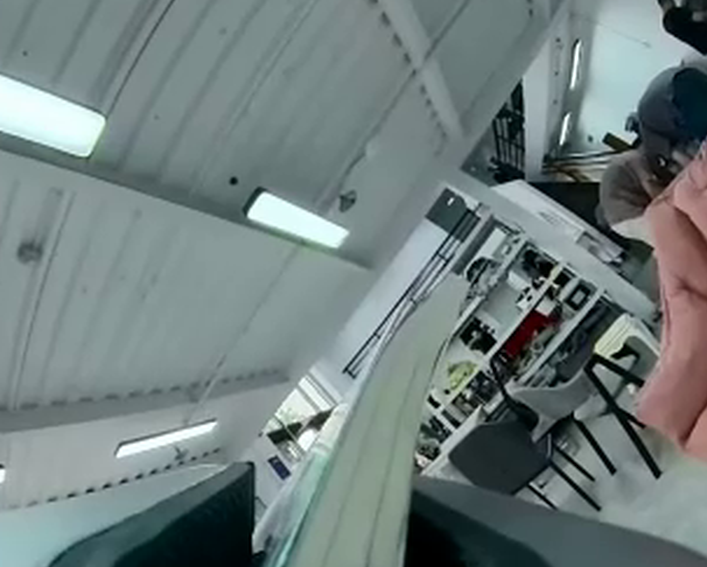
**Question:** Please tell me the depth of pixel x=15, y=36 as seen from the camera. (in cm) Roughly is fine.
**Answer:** Approx. 89 cm.

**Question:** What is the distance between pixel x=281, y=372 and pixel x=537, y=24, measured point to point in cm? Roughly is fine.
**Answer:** Approx. 583 cm.

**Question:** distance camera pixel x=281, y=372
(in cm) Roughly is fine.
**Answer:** Approx. 487 cm.

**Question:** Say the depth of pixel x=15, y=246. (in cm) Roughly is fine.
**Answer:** Approx. 139 cm.

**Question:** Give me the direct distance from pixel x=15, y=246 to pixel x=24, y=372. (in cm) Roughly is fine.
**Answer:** Approx. 106 cm.

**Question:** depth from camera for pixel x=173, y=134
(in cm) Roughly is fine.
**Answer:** Approx. 178 cm.

